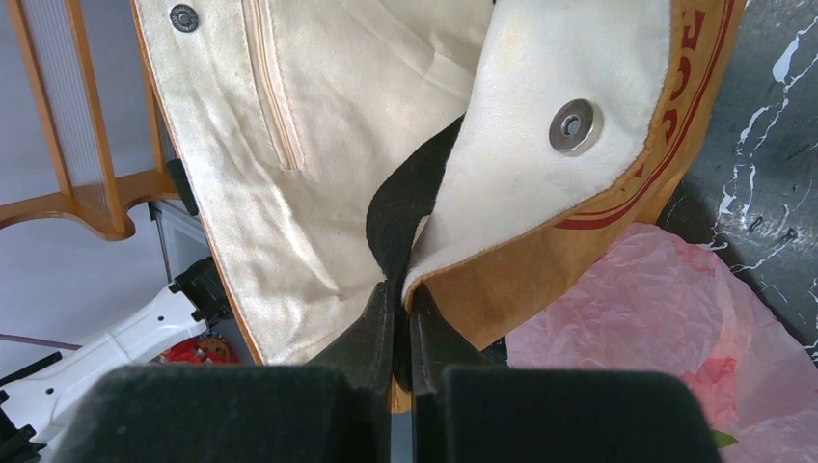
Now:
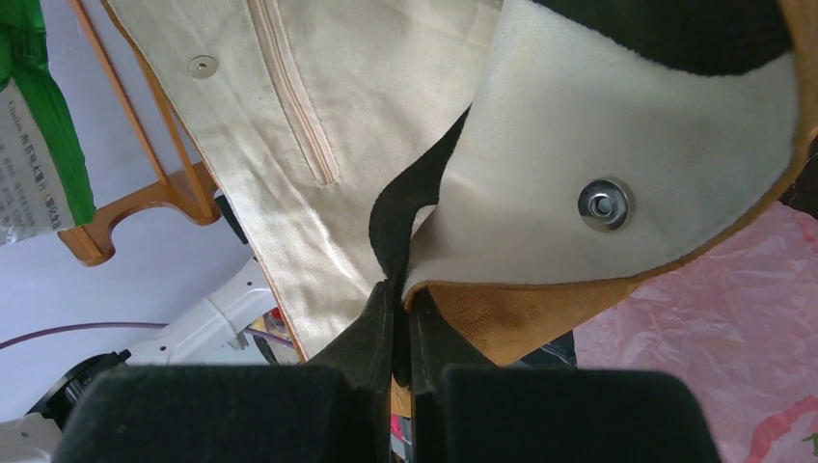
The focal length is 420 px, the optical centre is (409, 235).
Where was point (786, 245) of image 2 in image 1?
[667, 256]
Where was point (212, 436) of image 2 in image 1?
on the gripper
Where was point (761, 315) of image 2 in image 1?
[654, 307]
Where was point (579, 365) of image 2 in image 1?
[511, 364]
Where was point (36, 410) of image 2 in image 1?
out of view
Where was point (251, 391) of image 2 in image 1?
on the gripper
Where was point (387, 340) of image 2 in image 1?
on the gripper
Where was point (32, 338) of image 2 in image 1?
out of view
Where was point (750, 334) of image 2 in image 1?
[648, 322]
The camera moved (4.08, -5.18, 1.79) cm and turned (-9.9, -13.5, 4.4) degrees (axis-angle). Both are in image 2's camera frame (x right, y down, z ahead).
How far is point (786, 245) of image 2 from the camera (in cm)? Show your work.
In image 1: (667, 256)
Lens distortion: small
Without the rotation = (667, 256) rotated by (9.9, 13.5, -4.4) degrees = (832, 151)
Disparity in y = 151 - 245 = -94 px
Pixels from centre = 151 - 235 = -84 px
Depth = (focal length * move down - pixels from centre * move ahead) / disparity = (420 * (-5.18) - (-84) * 1.79) / (-94) = (-2175.6 - (-150.36)) / (-94) = -2025.24 / (-94) = 21.5 cm
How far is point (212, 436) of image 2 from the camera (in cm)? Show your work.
In image 1: it moves with the camera, so can't triangulate
Depth ≈ 3.0 cm
